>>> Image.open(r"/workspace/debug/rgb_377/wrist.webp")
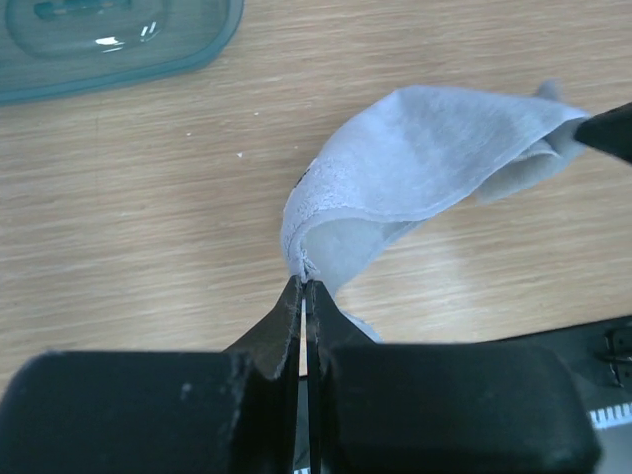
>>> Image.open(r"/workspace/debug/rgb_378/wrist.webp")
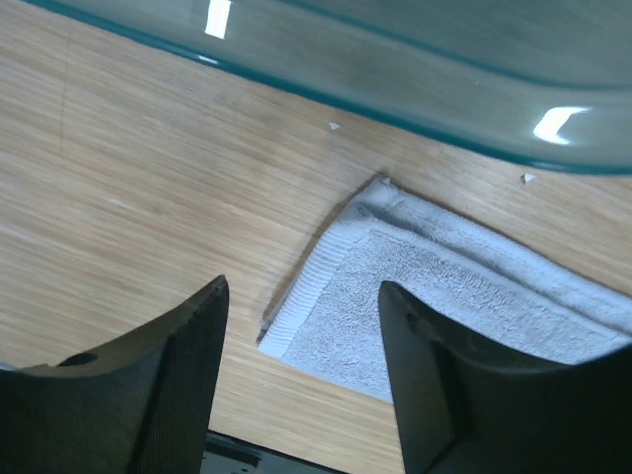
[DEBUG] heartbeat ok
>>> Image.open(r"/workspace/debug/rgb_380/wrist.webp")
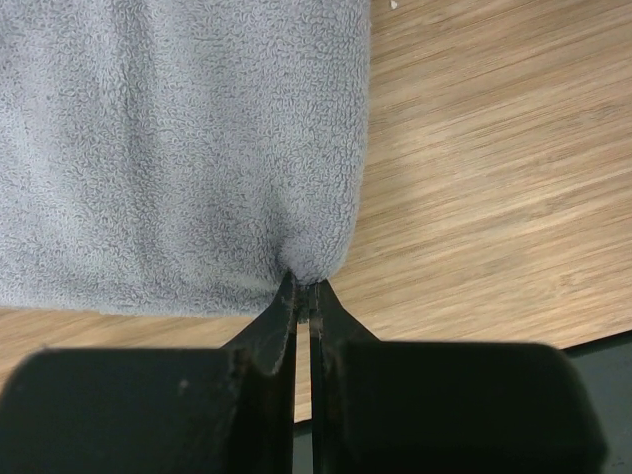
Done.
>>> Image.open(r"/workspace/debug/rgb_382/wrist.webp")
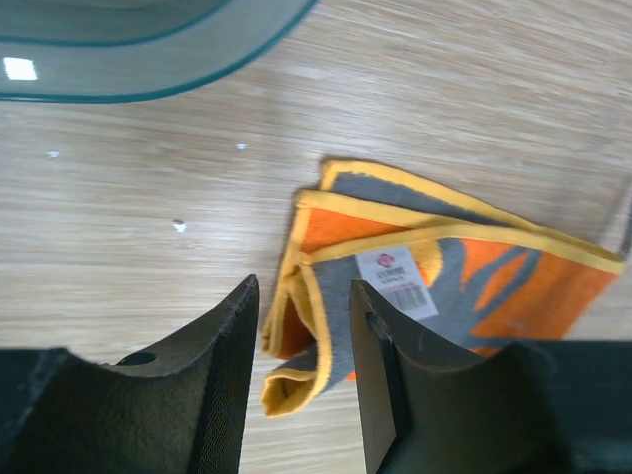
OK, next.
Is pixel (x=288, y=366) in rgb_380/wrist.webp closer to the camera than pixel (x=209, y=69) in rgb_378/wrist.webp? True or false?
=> True
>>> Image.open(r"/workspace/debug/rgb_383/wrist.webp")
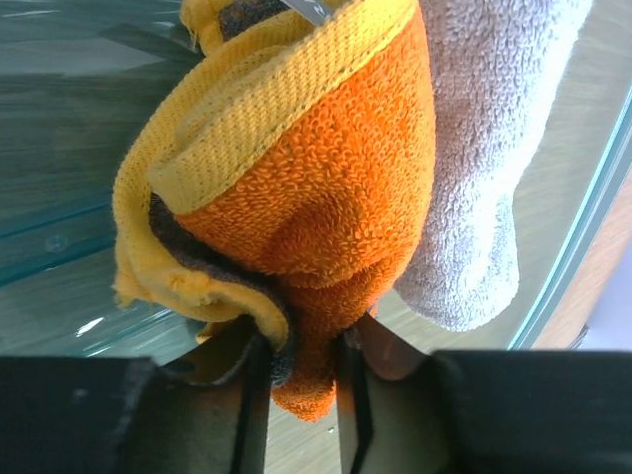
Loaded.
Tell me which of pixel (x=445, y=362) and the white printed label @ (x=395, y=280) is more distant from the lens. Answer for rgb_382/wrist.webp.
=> The white printed label @ (x=395, y=280)
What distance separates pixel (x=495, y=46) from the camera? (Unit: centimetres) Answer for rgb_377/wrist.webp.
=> Approximately 48.8 cm
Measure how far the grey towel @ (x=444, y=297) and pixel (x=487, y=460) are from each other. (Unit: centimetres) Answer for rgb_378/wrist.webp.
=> Approximately 14.6 cm
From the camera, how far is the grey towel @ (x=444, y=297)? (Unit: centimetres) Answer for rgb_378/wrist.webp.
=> Approximately 20.4 cm
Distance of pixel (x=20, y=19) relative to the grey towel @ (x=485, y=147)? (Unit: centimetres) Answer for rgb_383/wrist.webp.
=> Approximately 11.4 cm
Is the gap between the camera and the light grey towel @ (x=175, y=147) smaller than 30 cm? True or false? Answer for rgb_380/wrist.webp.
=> True
